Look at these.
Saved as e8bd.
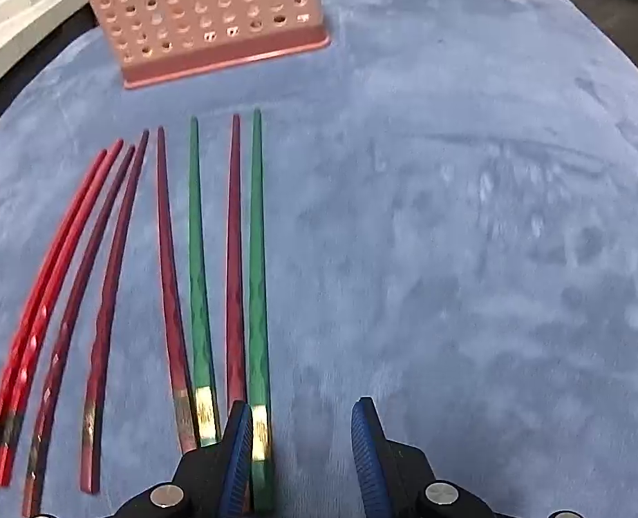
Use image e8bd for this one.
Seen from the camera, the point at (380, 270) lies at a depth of 7.5 in.
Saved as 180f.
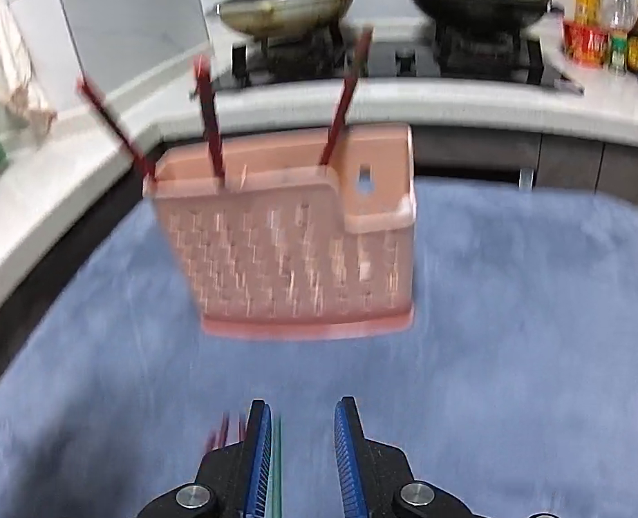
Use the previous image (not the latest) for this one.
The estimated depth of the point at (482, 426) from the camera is 5.6 in.
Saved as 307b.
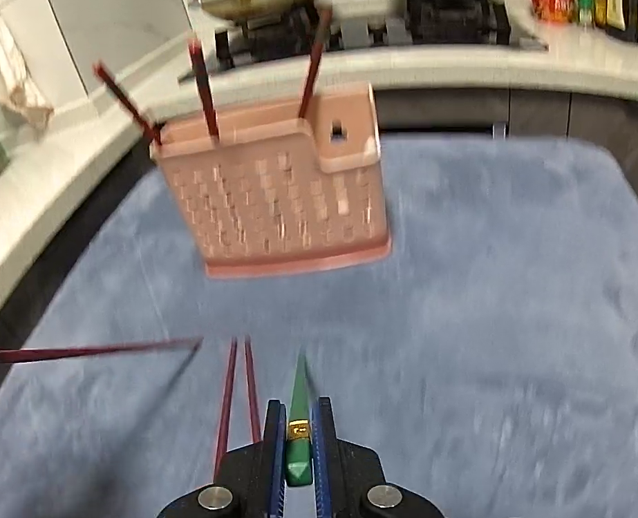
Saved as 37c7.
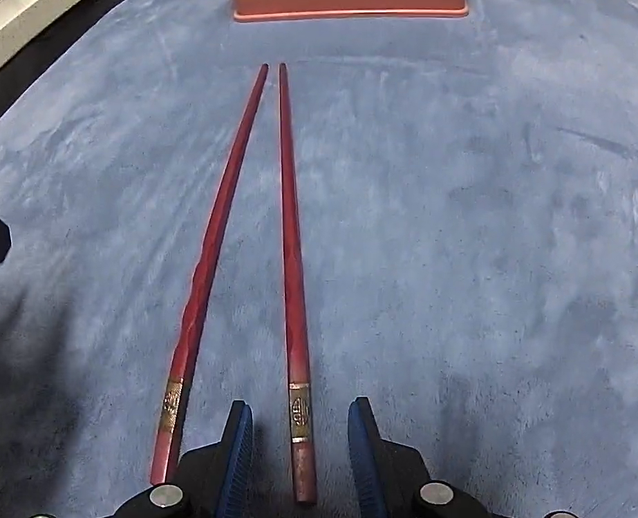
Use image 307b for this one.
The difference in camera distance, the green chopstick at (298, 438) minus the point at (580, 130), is -22.1 in.
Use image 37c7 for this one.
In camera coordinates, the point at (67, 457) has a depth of 5.3 in.
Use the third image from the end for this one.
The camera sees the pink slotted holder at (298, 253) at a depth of 11.8 in.
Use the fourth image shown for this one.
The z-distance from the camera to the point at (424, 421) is 5.1 in.
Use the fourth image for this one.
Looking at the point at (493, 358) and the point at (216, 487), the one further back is the point at (493, 358).
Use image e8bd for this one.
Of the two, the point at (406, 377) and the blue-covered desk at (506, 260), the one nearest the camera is the point at (406, 377).
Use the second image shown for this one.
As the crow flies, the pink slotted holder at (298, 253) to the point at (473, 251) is 7.8 in.
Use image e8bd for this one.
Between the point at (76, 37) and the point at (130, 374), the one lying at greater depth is the point at (76, 37).
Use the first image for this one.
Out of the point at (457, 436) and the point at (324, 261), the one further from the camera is the point at (324, 261).
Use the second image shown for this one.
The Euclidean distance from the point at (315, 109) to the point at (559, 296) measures 18.9 in.
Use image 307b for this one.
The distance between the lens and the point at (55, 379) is 14.2 in.
